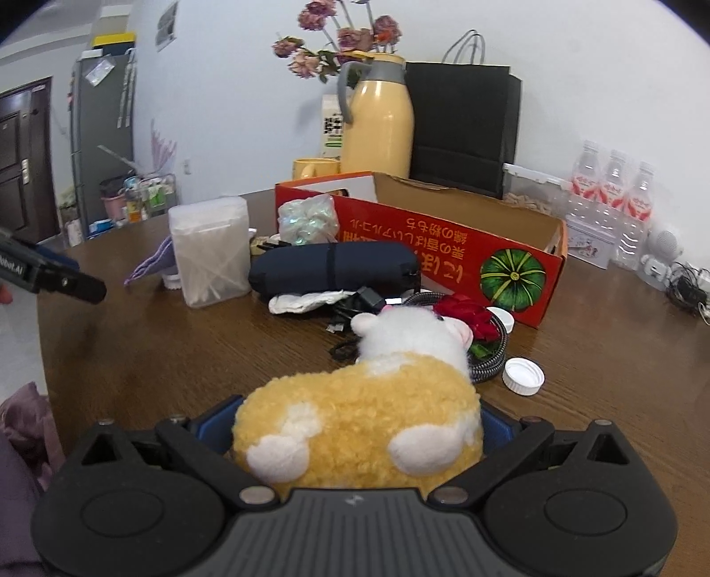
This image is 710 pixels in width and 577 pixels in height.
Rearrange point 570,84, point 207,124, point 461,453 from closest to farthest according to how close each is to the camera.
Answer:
point 461,453 < point 570,84 < point 207,124

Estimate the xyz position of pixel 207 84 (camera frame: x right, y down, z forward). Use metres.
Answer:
(-0.706, -1.123, 1.150)

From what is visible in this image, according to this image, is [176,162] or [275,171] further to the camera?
[176,162]

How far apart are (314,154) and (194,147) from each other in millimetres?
896

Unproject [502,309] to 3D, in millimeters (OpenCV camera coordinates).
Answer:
(129, -10, 272)

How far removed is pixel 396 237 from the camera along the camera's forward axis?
311 mm

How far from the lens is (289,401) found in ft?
0.301

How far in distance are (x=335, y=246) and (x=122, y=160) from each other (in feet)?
9.217

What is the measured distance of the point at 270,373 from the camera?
0.203m

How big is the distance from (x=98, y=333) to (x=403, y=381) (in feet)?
0.862

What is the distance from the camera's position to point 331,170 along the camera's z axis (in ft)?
1.988

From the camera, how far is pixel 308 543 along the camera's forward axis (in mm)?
44

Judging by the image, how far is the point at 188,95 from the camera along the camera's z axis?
1269 mm

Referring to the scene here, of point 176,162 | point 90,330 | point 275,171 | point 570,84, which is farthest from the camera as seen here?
point 176,162

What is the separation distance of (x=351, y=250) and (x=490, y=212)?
29.2cm

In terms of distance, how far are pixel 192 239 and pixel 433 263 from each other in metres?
0.212

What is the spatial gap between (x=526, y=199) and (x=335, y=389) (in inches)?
22.76

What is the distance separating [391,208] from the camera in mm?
300

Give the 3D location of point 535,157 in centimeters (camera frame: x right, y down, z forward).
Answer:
(38.5, -35.2, 57.2)

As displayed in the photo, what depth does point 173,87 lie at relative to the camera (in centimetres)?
133.3

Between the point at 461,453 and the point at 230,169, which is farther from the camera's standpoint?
the point at 230,169

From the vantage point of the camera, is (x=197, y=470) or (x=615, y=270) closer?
(x=197, y=470)

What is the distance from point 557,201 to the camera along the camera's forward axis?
491 millimetres
